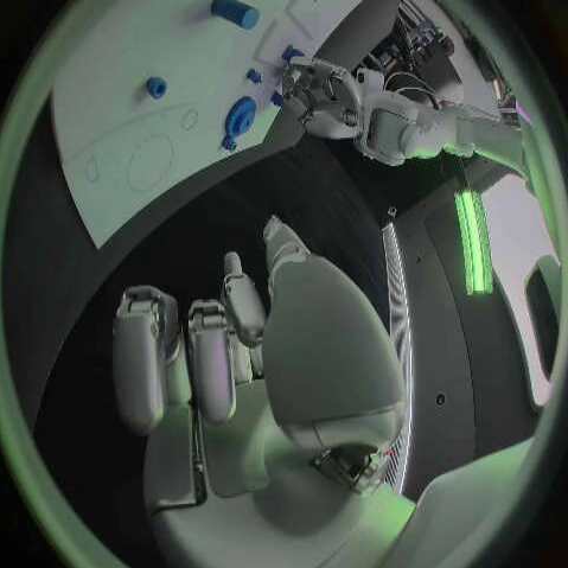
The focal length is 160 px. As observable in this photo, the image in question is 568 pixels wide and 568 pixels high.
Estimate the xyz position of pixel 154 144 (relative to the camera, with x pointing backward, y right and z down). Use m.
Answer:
(-0.109, -0.136, -0.119)

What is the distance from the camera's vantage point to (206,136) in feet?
0.588

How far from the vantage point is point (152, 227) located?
0.690ft

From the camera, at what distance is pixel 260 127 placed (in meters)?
0.288

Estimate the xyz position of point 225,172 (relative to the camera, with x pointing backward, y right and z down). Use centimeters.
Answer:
(-32.8, -13.7, -21.3)

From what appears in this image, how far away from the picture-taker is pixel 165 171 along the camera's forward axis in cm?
15.3

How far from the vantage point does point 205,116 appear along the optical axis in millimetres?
147

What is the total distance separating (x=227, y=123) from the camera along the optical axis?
0.188 m

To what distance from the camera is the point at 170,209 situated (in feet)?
0.763

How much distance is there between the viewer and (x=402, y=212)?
7.735 feet

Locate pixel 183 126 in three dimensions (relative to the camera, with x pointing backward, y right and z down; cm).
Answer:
(-12.8, -11.6, -14.8)

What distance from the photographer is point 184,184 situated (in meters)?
0.230
